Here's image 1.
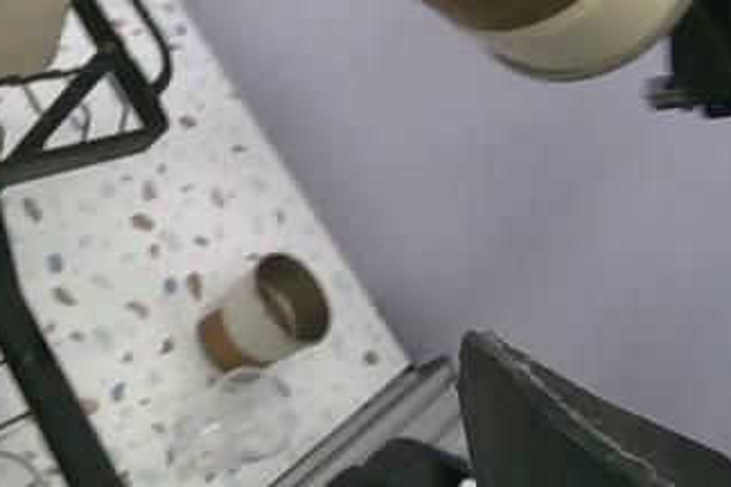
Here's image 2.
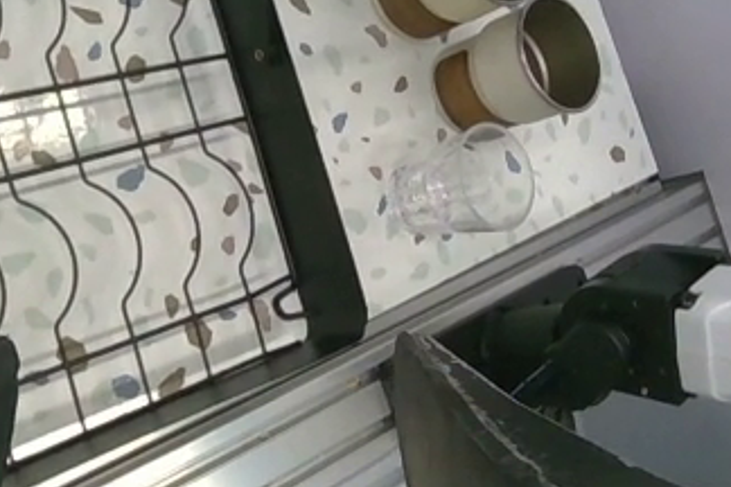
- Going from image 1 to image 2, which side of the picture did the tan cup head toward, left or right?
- Right.
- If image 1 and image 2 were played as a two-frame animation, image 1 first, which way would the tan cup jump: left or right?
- Right.
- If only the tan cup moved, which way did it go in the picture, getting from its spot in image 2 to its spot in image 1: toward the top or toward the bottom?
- Toward the bottom.
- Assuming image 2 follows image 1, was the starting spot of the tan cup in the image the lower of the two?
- Yes.
